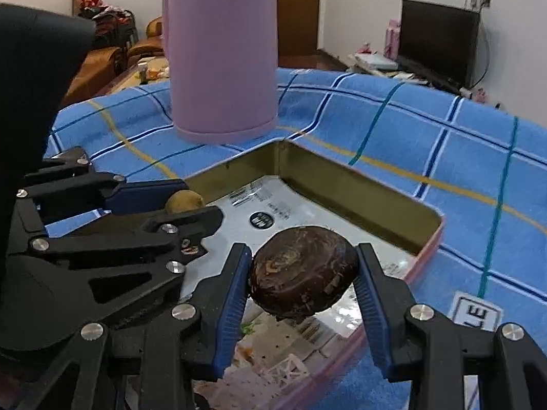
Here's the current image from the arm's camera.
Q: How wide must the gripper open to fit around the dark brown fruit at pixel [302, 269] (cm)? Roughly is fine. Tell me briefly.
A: Close to 4 cm.
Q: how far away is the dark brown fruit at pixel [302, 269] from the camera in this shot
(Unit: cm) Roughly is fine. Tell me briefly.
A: The camera is 10 cm from the dark brown fruit at pixel [302, 269].
